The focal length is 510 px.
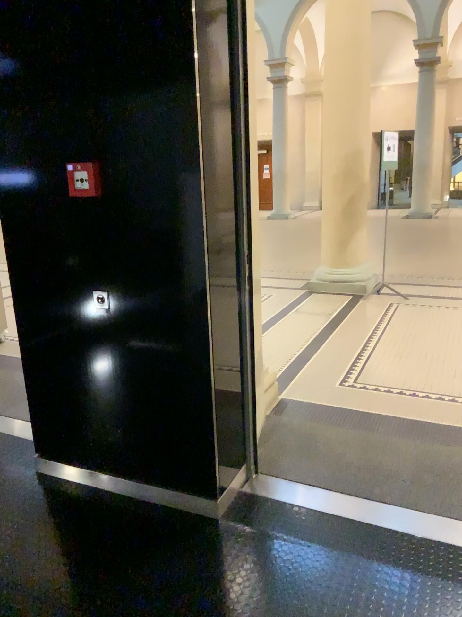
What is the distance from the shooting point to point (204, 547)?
2082 mm

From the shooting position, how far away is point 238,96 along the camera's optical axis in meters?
2.09

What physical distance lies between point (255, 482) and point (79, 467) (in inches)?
34.7

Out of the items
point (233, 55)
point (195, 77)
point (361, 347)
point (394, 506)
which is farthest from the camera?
point (361, 347)

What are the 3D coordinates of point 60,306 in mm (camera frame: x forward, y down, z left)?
(2340, 20, 778)

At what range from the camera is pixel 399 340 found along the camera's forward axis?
4.41m

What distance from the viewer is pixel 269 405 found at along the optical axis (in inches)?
129

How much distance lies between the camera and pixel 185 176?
1.91 metres

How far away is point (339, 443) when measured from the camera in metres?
2.81

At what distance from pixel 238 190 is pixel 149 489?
1.42 m

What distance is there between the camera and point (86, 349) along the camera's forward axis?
91.5 inches

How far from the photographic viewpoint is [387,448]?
2744mm

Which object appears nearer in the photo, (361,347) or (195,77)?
(195,77)

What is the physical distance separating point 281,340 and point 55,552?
9.31 feet

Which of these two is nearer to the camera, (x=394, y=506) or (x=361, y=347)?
(x=394, y=506)

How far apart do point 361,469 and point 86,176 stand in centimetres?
189

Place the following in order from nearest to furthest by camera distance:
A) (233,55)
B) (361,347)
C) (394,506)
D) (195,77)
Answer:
1. (195,77)
2. (233,55)
3. (394,506)
4. (361,347)

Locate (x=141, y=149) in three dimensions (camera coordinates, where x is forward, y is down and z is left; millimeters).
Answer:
(1957, -582, 337)

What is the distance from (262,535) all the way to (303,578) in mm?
267

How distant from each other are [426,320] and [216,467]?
3243 mm

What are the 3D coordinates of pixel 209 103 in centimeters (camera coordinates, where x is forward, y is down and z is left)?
(190, -74, 8)

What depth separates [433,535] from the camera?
2.09 m
